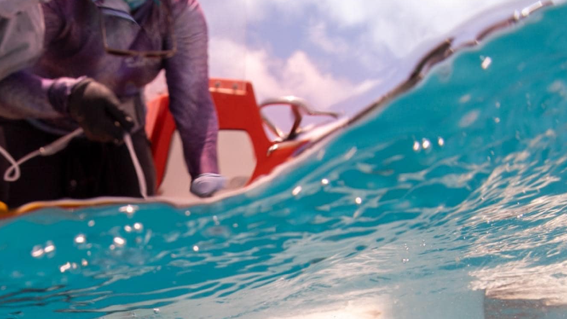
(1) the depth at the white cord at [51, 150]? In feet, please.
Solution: 5.1 feet.
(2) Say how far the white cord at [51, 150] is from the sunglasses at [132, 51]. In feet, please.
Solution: 1.4 feet.
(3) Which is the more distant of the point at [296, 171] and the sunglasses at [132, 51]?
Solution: The sunglasses at [132, 51].
